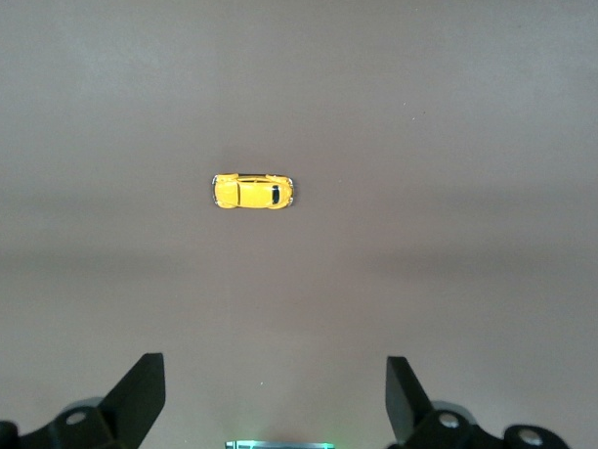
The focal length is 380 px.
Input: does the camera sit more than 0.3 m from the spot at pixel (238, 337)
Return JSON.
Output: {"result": true}
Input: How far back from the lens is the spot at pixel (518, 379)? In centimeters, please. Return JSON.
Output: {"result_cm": 61.4}
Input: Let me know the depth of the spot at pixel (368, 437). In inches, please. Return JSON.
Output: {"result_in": 26.0}
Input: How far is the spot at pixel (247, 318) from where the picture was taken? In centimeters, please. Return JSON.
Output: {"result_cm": 59.6}
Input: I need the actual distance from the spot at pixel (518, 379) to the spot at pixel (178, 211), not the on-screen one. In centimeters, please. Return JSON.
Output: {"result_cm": 60.7}
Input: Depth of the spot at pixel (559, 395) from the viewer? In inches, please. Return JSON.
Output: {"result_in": 24.5}
